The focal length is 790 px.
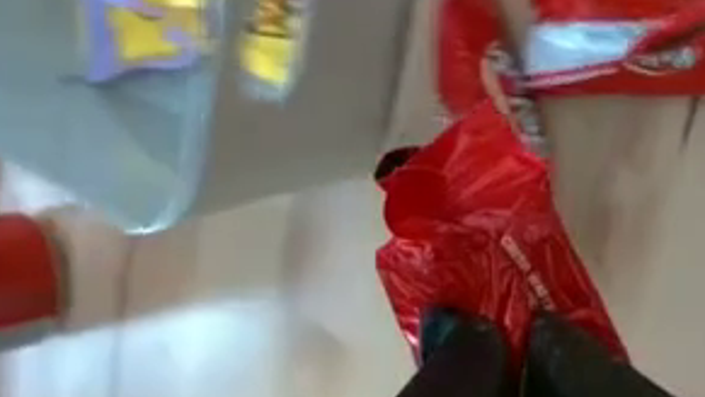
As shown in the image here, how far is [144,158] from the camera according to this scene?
26.3 centimetres

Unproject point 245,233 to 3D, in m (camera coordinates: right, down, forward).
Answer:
(-0.040, 0.013, 0.305)

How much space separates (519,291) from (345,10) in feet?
0.43

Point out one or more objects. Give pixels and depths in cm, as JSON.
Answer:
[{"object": "red candy packet", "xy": [483, 226], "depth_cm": 10.7}]

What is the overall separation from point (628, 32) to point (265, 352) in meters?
0.19

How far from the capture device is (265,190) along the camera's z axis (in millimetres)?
222

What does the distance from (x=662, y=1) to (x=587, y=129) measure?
0.04 metres

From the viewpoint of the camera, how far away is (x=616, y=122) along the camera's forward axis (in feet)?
0.67

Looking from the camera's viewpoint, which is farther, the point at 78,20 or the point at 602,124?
the point at 78,20

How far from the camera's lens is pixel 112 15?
32.0 cm

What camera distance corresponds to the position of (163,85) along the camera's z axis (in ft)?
1.05

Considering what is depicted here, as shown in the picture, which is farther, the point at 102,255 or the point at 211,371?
the point at 102,255

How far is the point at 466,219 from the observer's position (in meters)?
0.11

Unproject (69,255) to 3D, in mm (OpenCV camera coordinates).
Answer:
(-133, 27, 388)

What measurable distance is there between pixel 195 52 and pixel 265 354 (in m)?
0.12

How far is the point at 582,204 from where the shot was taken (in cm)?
21.2

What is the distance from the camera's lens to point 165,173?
0.25 meters

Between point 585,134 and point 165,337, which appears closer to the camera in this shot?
point 585,134
